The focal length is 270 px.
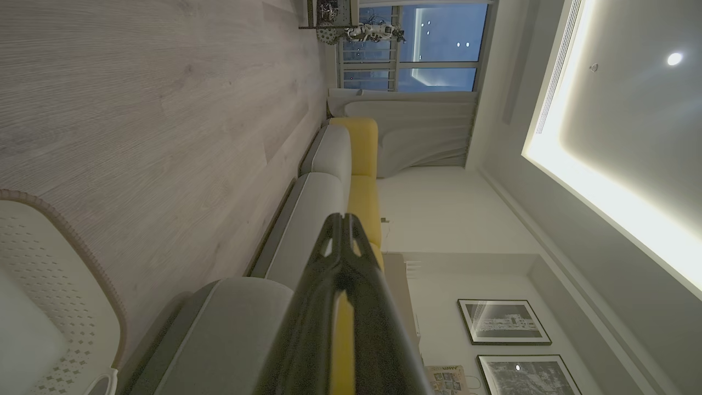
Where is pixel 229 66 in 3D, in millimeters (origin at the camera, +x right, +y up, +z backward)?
(-445, 458, -991)

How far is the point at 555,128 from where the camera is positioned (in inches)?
118.00

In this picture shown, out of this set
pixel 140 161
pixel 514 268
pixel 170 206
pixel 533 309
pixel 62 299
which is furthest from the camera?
pixel 514 268

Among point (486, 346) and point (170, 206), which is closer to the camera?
point (170, 206)

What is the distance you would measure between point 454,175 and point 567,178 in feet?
4.68

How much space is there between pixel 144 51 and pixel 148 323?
632 millimetres

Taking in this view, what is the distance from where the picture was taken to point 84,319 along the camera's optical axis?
36.1 cm

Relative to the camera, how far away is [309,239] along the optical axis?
125.8 cm

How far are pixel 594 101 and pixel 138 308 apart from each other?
3626 mm

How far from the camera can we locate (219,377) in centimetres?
50.2

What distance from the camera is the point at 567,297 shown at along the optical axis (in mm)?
2140

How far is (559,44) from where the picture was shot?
2738 mm

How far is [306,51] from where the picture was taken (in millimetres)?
2272

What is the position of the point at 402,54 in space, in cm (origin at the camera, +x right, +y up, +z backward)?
(71.9, 179.5, -356.3)

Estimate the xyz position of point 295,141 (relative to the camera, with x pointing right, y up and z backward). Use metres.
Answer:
(-0.391, 0.343, -1.960)

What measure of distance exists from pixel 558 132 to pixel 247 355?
12.005ft

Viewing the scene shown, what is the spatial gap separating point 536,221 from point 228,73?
3325mm

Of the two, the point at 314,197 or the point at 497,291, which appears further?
the point at 497,291

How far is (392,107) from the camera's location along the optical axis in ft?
11.53

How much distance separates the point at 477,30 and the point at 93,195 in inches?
165.46

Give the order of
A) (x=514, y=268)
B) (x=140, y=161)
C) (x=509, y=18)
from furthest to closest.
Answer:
(x=509, y=18), (x=514, y=268), (x=140, y=161)

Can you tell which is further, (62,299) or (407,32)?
(407,32)

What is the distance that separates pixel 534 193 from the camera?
121.04 inches
